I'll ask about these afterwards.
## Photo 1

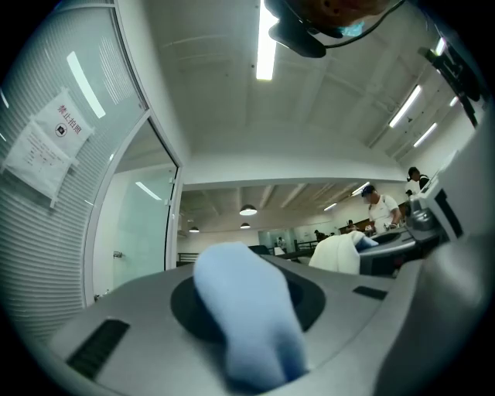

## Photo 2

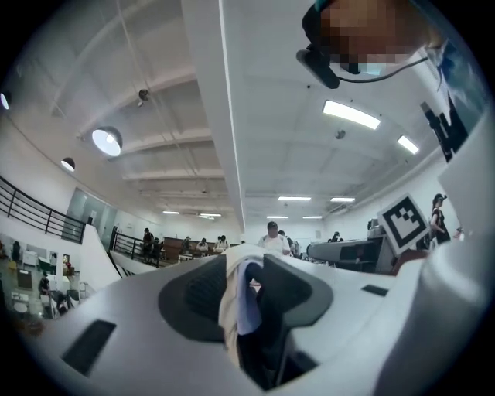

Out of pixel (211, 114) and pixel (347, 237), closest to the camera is pixel (211, 114).
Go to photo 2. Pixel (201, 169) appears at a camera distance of 14 ft.
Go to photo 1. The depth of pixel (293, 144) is 8 ft.
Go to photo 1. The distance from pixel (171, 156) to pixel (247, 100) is 6 ft.
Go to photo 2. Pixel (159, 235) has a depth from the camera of 20 ft.
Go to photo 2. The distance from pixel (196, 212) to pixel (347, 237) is 29 ft.
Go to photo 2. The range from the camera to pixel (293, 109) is 7 ft.
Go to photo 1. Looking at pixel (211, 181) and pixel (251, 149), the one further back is pixel (251, 149).
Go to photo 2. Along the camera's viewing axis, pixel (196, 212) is 20 ft out.
